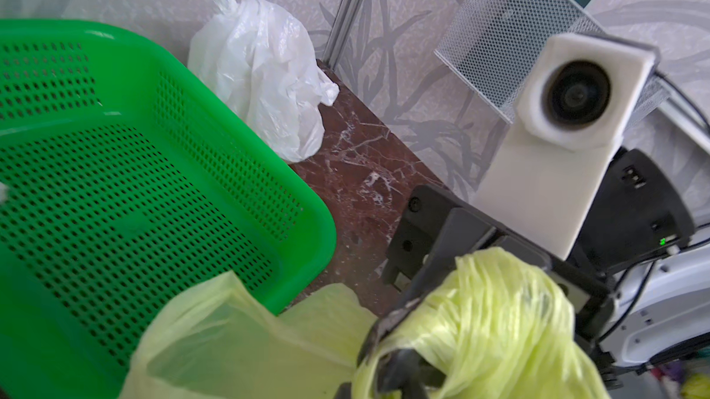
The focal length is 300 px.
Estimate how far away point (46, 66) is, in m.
0.322
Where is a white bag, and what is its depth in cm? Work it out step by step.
Location: (253, 61)
Opposite edges: (217, 95), (293, 16)
Size in the image = √((293 - 217)² + (95 - 16)²) = 110 px
Physical size ≈ 14.0 cm
Depth = focal length × physical size / size in the image = 300 × 14.0 / 110 = 38.2 cm
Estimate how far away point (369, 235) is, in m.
0.513
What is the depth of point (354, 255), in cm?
47.1
